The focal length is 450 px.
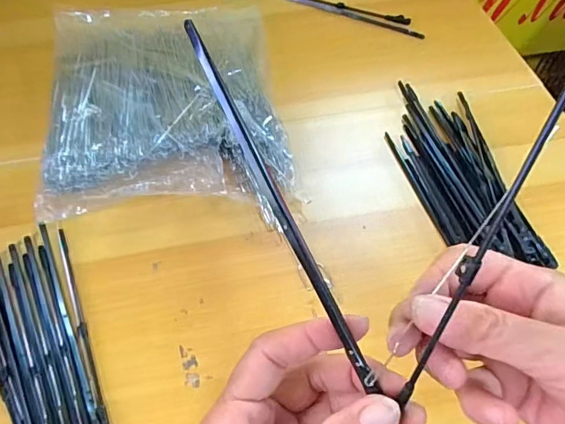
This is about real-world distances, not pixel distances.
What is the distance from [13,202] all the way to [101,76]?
5.45 inches

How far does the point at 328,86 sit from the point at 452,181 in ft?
0.789

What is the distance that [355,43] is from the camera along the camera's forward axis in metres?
0.547

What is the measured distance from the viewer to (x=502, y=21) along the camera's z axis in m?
0.775

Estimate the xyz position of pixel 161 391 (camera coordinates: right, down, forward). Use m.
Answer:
(-0.082, 0.121, 0.301)

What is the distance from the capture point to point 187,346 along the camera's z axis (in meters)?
0.318

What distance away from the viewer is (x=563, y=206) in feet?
1.415

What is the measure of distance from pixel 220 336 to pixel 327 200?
0.313 m

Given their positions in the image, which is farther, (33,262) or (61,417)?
(33,262)

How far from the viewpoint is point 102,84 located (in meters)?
0.415

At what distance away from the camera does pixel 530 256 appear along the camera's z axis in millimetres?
346

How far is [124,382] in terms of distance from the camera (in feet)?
0.992

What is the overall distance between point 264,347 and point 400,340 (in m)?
0.059

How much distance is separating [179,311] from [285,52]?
35.0cm

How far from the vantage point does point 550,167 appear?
445 millimetres

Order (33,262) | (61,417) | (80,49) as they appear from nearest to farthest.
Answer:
(61,417)
(33,262)
(80,49)

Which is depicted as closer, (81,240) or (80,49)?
(81,240)

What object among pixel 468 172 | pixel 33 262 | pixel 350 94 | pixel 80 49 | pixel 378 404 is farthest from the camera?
pixel 350 94

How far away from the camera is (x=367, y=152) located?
1.940ft

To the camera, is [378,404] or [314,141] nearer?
[378,404]

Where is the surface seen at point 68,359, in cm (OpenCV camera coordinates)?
(-14.8, 10.2, 31.0)

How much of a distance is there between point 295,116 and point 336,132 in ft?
0.190

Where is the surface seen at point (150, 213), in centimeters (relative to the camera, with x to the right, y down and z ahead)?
(-11.0, 0.1, 37.4)
